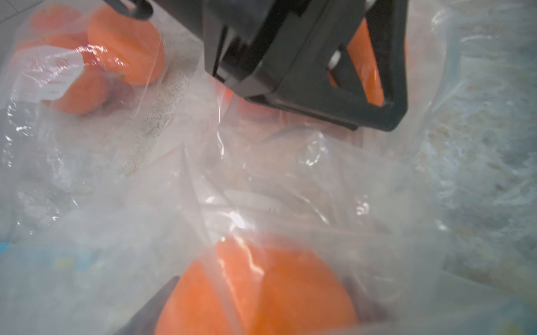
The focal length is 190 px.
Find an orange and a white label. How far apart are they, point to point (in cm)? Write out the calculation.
Orange: pixel (125, 41), depth ≈ 20.5 cm
White label: pixel (51, 66), depth ≈ 18.7 cm
Difference across the image ≈ 7.1 cm
Depth difference = 20.5 - 18.7 = 1.8 cm
Distance = √(difference across the image² + depth difference²) = √(7.1² + 1.8²) = 7.3 cm
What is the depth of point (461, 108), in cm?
17.1
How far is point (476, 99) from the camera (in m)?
0.173
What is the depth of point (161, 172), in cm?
18.5
